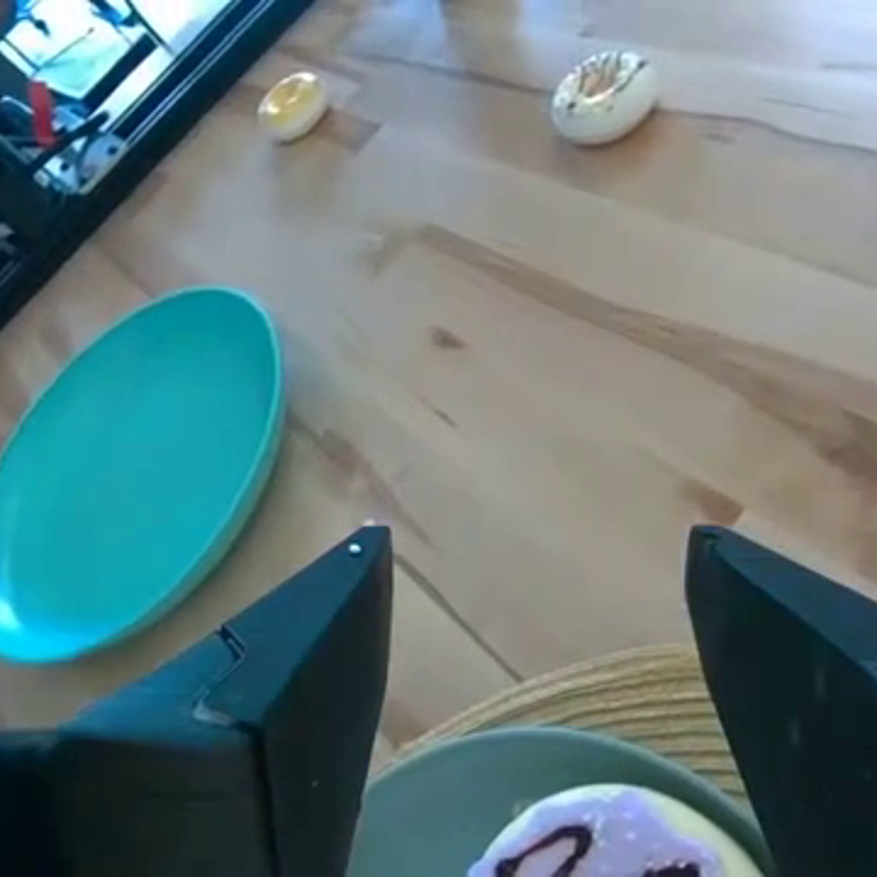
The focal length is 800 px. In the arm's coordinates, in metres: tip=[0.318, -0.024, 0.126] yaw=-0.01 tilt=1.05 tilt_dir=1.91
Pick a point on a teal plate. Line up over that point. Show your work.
Teal plate: at (135, 464)
Spot straight below the gripper: (786, 762)
Gap right in the image ~ -0.284 m
Gap up in the image ~ 0.167 m
Image right, in the arm's axes = (cos(yaw), sin(yaw)) = (cos(-0.01), sin(-0.01)) = (1.000, -0.010)
Image up, in the arm's axes = (-sin(yaw), cos(yaw)) = (0.010, 1.000)
Move = gap right * image right + gap up * image up = -0.284 * (1.000, -0.010) + 0.167 * (0.010, 1.000) = (-0.282, 0.170) m
Goal = tip + move = (0.318, -0.024) + (-0.282, 0.170) = (0.036, 0.146) m
Length of the move = sqrt((-0.282)**2 + 0.170**2) = 0.329 m
Lined up before moving (within 0.02 m)? 0.329 >= 0.02, so no
